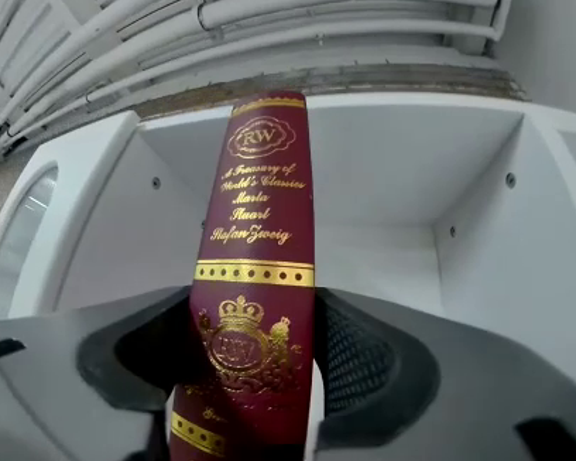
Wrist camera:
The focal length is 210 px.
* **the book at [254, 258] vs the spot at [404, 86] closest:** book at [254, 258]
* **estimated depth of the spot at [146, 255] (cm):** 22
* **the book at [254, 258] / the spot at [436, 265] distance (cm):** 34
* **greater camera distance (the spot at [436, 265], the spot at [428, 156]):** spot at [436, 265]
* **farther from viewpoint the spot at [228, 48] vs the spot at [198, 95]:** spot at [198, 95]
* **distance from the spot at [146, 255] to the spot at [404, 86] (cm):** 80
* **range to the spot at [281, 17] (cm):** 62
